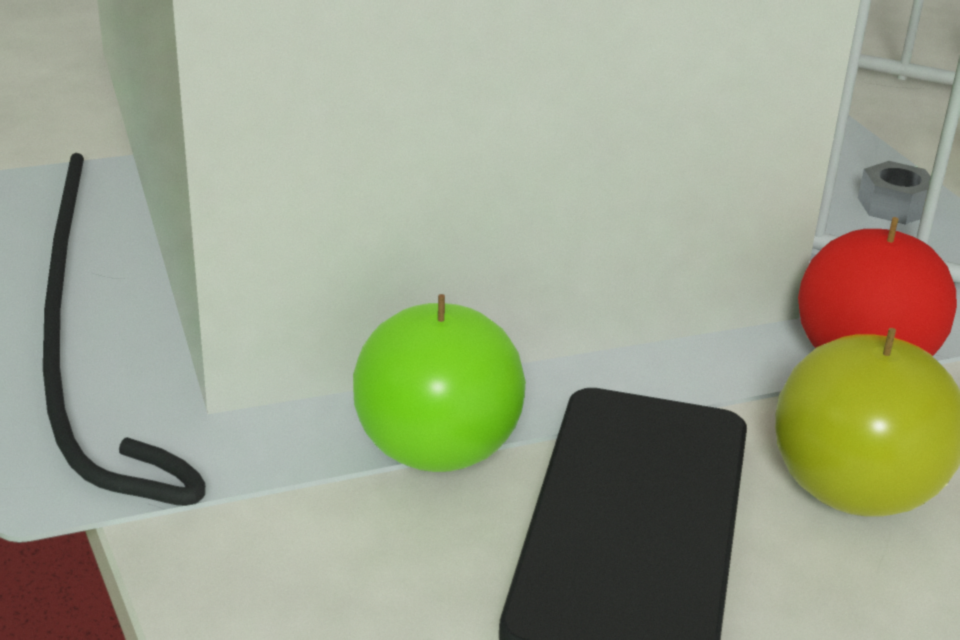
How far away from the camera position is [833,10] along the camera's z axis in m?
0.535

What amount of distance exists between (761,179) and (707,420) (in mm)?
104

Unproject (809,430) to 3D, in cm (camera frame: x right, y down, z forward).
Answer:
(11.4, 3.8, 48.4)

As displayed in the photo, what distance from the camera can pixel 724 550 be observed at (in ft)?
1.556

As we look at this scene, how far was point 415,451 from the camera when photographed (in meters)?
0.491

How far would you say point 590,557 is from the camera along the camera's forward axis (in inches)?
18.45

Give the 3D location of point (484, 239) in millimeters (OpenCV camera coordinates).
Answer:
(2, -31, 539)

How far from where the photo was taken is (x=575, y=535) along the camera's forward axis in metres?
0.478

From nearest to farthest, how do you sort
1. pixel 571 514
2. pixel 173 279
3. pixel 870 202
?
1. pixel 571 514
2. pixel 173 279
3. pixel 870 202

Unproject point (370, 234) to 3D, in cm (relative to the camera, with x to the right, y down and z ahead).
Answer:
(-4.1, -3.2, 52.1)

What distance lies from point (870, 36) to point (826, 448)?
51.2 centimetres

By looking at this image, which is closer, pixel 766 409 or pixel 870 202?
pixel 766 409

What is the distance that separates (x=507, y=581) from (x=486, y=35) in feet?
0.625

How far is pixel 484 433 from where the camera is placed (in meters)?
0.490

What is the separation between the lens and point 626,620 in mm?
445

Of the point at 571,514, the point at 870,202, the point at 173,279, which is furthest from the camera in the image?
the point at 870,202

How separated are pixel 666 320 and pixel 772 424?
6.7 cm

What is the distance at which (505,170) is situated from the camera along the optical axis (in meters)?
0.526

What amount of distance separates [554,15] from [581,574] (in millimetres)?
196

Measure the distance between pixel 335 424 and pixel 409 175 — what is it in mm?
101

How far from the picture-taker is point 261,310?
1.718ft

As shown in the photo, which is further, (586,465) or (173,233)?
(173,233)

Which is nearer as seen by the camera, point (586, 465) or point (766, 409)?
point (586, 465)
